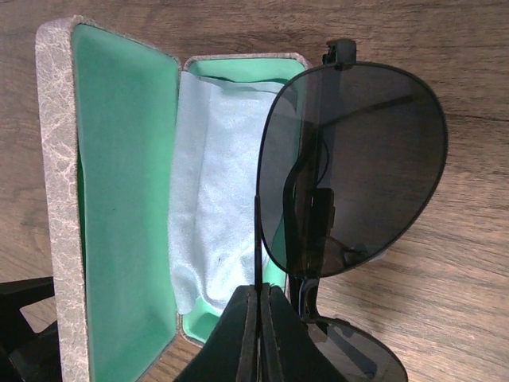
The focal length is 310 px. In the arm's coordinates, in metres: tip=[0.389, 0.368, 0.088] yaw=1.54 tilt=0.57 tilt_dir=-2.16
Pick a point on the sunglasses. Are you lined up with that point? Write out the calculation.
Sunglasses: pixel (358, 167)
Spot straight below the gripper: (285, 277)
Gap right in the image ≈ 0.024 m
Gap up in the image ≈ 0.041 m
Image right, in the arm's axes = (cos(yaw), sin(yaw)) = (cos(1.54), sin(1.54)) = (0.031, 1.000)
Image up, in the arm's axes = (-sin(yaw), cos(yaw)) = (-1.000, 0.031)
Move = gap right · image right + gap up · image up = 0.024 · (0.031, 1.000) + 0.041 · (-1.000, 0.031) = (-0.040, 0.025) m
New position = tip + move = (0.389, 0.368) + (-0.040, 0.025) = (0.349, 0.393) m
Length of the move = √((-0.040)² + 0.025²) = 0.047 m
Lined up (within 0.02 m)? 0.047 ≥ 0.02, so no
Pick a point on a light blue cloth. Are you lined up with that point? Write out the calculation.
Light blue cloth: pixel (219, 200)
Spot straight below the gripper: (285, 277)
Gap right in the image ≈ -0.054 m
Gap up in the image ≈ 0.018 m
Image right, in the arm's axes = (cos(yaw), sin(yaw)) = (cos(1.54), sin(1.54)) = (0.031, 1.000)
Image up, in the arm's axes = (-sin(yaw), cos(yaw)) = (-1.000, 0.031)
Move = gap right · image right + gap up · image up = -0.054 · (0.031, 1.000) + 0.018 · (-1.000, 0.031) = (-0.020, -0.053) m
New position = tip + move = (0.389, 0.368) + (-0.020, -0.053) = (0.369, 0.315) m
Length of the move = √((-0.020)² + (-0.053)²) = 0.057 m
Lined up (within 0.02 m)? 0.057 ≥ 0.02, so no
